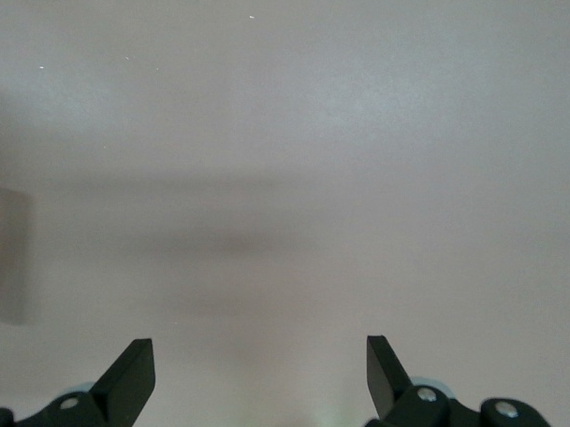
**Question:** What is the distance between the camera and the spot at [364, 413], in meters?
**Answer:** about 0.658 meters

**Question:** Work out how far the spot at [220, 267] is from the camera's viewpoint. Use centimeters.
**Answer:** about 61.4 centimeters

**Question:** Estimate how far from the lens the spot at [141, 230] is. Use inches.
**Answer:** about 24.0 inches

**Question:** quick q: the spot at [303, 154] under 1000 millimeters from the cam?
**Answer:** yes

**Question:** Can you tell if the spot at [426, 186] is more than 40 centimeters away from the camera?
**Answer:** yes

